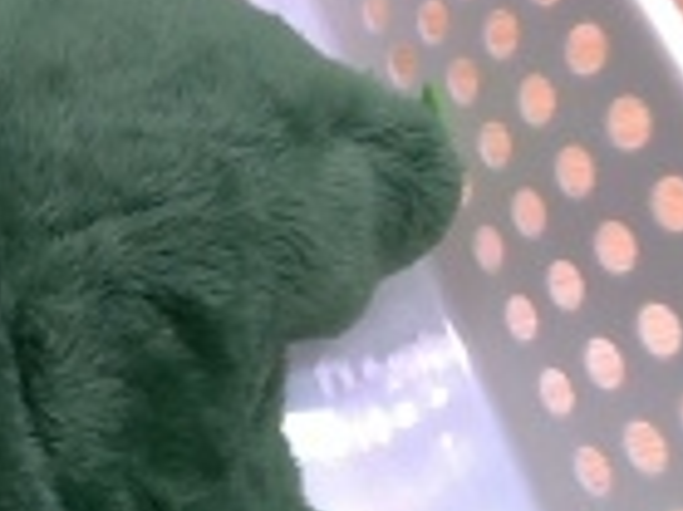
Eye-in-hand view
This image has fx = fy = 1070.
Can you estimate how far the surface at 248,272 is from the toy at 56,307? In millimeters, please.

29 mm

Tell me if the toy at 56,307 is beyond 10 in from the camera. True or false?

false

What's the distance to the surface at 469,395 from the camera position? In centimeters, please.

23.1 cm

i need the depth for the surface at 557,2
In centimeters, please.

19.3 cm

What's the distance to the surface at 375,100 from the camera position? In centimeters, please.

18.8 cm

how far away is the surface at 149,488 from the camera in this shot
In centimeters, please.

14.2 cm

